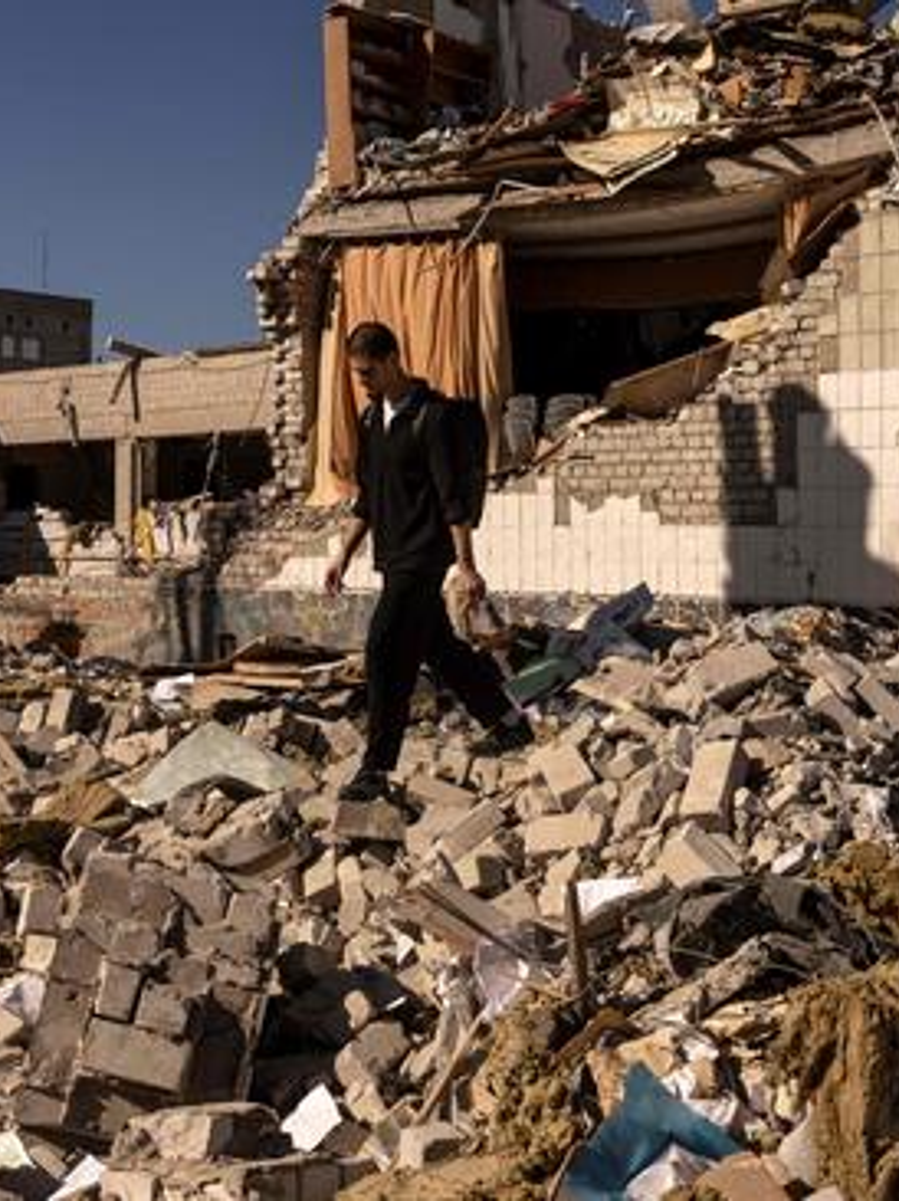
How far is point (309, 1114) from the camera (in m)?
4.035
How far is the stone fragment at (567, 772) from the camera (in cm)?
554.3
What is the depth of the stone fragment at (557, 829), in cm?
515.2
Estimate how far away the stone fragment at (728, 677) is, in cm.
626.4
